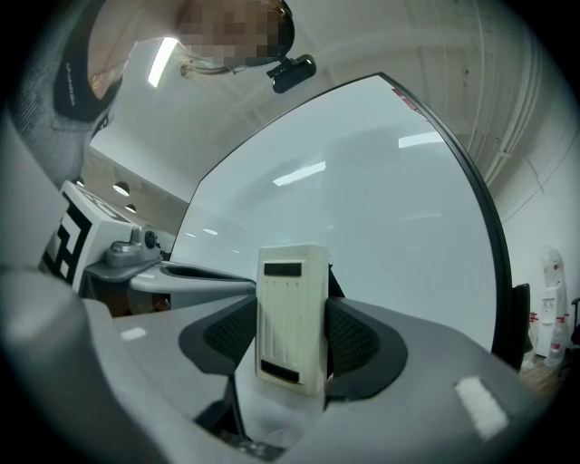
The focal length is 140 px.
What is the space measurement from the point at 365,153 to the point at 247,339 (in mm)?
255

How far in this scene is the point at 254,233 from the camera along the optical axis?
255 millimetres

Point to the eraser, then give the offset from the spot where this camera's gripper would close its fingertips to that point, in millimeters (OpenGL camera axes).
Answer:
(293, 308), offset (8, 2, 25)

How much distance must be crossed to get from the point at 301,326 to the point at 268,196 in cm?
24.1

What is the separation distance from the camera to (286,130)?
1.153ft

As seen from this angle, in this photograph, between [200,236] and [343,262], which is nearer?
[343,262]

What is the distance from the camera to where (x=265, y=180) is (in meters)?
0.301

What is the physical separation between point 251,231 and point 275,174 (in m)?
0.135

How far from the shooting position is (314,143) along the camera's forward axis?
0.252 metres

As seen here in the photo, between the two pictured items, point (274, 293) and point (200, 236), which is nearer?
point (274, 293)

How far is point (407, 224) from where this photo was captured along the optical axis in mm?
116

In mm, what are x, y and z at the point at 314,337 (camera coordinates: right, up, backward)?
(14, -67, -72)

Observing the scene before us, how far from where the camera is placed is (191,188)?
8.506ft

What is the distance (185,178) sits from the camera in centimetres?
246.4

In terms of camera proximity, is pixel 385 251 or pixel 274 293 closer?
pixel 274 293

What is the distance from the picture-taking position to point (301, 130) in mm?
306

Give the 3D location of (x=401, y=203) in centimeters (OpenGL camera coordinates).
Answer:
(12.2, 2.9, -12.6)

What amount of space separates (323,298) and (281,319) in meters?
0.032
